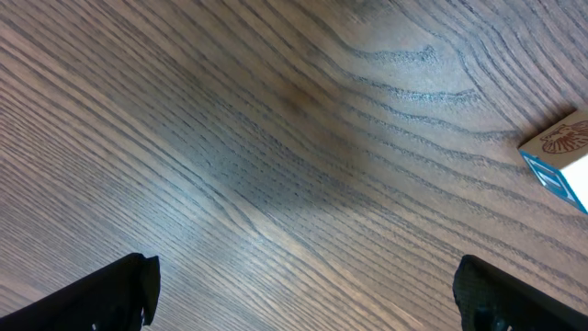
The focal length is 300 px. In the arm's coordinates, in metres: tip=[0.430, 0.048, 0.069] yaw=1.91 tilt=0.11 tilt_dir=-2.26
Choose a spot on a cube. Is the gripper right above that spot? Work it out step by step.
Cube: pixel (554, 153)
Spot straight below the gripper: (300, 179)
Error right in the picture ≈ 0.112 m
Error up in the picture ≈ 0.026 m
Picture right, in the arm's axes = (cos(yaw), sin(yaw)) = (cos(1.91), sin(1.91)) = (-0.333, 0.943)
Picture up, in the arm's axes = (-sin(yaw), cos(yaw)) = (-0.943, -0.333)
Move = error right * picture right + error up * picture up = 0.112 * (-0.333, 0.943) + 0.026 * (-0.943, -0.333) = (-0.062, 0.097) m
Goal = tip + move = (0.430, 0.048) + (-0.062, 0.097) = (0.368, 0.145) m
Length of the move = sqrt((-0.062)^2 + 0.097^2) = 0.115 m
Lined up (within 0.02 m)? 0.115 >= 0.02, so no
